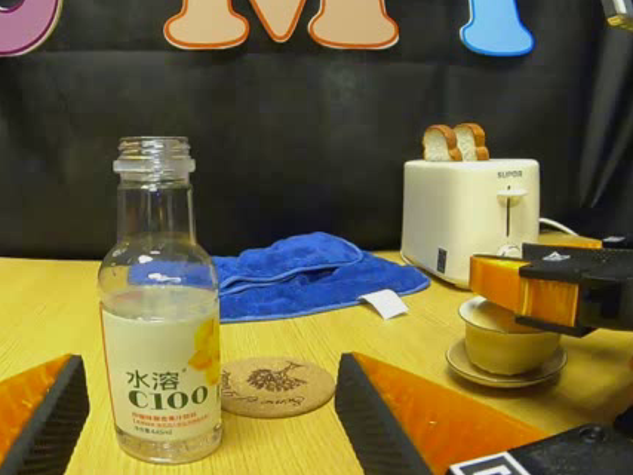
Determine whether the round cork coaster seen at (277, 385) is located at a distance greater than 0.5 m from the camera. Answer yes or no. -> No.
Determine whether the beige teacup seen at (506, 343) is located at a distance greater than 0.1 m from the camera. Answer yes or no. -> Yes.
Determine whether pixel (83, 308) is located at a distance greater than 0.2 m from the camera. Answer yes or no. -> Yes.
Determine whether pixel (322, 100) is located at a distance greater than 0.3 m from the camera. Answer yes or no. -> Yes.
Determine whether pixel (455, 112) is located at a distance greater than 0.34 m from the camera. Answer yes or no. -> Yes.
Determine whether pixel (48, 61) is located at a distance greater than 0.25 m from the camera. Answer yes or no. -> Yes.
